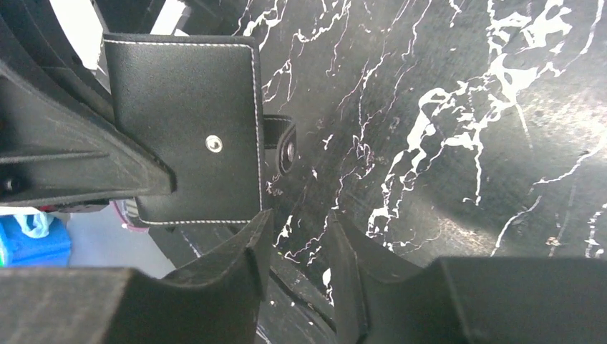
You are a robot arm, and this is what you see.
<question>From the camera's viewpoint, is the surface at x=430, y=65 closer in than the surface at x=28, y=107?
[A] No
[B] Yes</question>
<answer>A</answer>
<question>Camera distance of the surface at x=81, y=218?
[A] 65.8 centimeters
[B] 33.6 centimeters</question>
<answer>A</answer>
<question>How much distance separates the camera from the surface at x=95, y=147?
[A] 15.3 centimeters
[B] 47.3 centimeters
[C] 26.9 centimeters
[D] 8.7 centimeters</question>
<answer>A</answer>
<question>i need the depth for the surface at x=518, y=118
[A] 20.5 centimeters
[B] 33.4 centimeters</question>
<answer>A</answer>
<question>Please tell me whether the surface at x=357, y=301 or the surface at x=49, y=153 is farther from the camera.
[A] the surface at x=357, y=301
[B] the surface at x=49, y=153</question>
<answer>B</answer>
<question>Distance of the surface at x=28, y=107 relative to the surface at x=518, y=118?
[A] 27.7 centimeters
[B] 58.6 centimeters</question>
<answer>A</answer>
